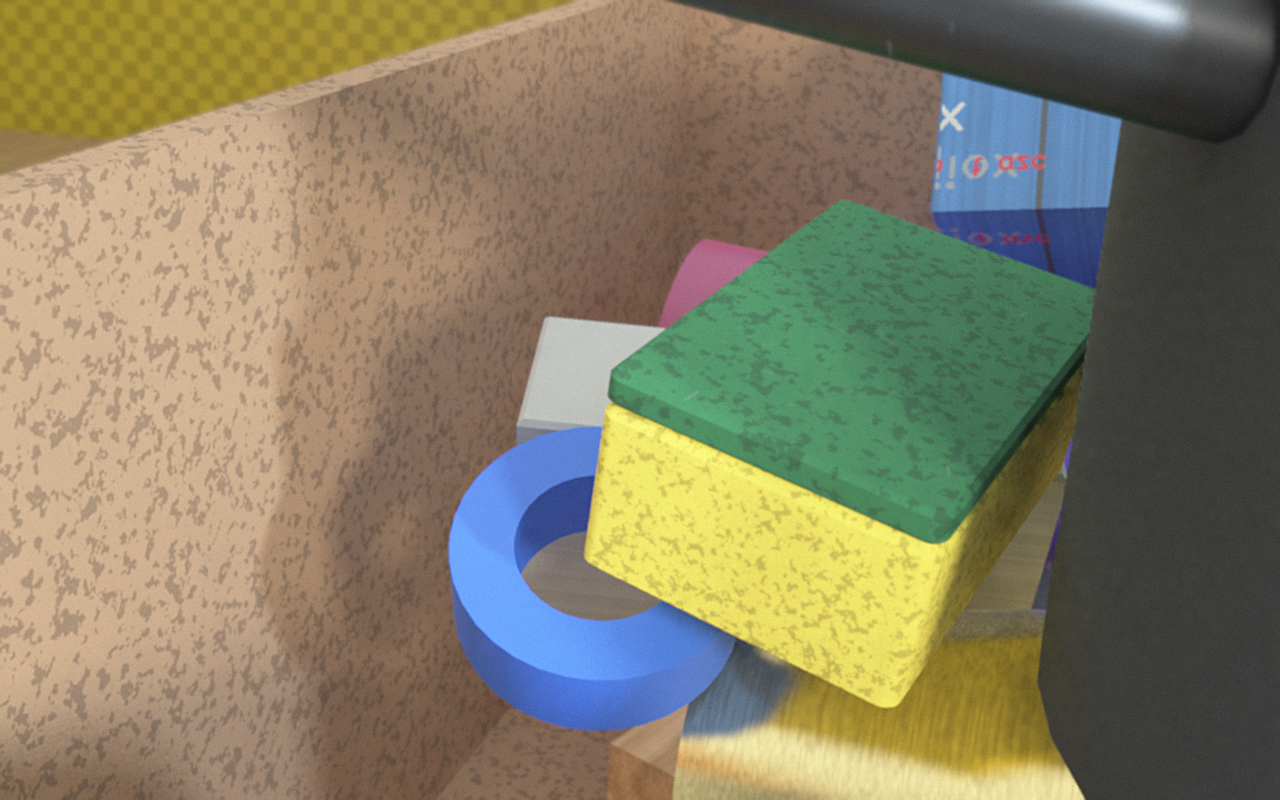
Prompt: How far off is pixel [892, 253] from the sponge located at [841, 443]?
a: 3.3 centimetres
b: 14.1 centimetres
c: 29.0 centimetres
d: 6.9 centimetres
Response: d

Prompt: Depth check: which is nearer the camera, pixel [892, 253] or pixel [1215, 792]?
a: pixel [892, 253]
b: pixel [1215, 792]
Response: b

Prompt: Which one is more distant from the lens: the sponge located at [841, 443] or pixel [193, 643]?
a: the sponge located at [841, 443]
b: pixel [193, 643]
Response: b

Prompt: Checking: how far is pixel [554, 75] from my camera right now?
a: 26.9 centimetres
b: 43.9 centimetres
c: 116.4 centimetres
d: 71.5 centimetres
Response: b

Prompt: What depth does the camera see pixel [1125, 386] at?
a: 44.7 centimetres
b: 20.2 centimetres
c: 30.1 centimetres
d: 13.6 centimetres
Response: b

